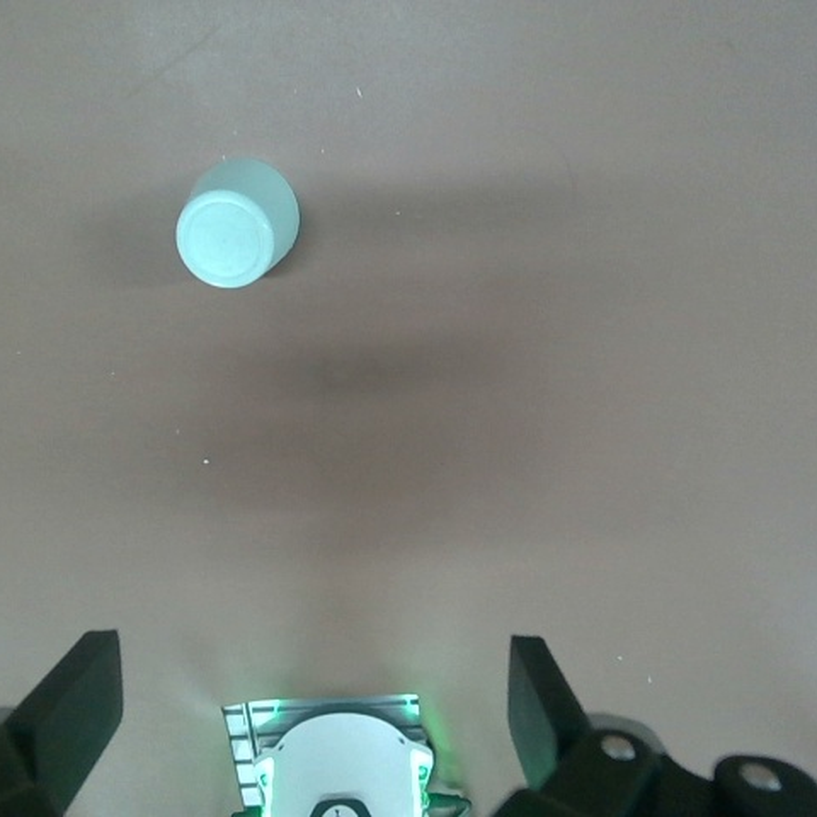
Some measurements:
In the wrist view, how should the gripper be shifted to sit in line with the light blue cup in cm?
6.0 to the left and 14.0 up
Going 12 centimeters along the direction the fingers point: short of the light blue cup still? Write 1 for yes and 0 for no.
1
